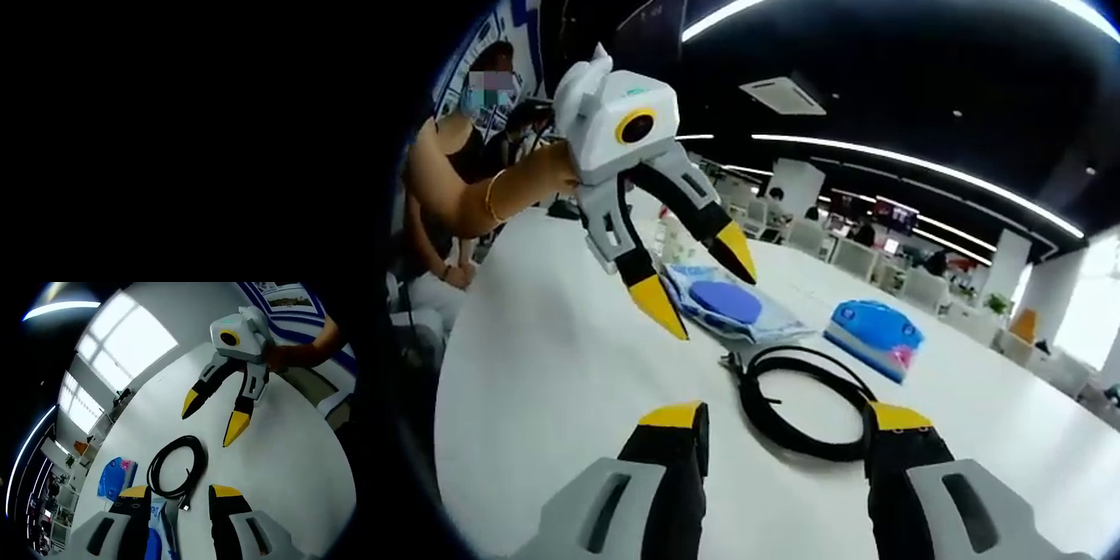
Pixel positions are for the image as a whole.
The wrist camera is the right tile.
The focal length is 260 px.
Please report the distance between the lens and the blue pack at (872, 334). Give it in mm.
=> 319
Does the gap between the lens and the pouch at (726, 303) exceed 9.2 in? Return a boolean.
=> true
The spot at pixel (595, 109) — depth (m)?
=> 0.112
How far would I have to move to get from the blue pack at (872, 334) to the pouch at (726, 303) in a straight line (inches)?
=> 7.7
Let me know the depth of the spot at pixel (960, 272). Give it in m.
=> 3.784
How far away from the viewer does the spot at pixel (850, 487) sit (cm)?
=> 12.5
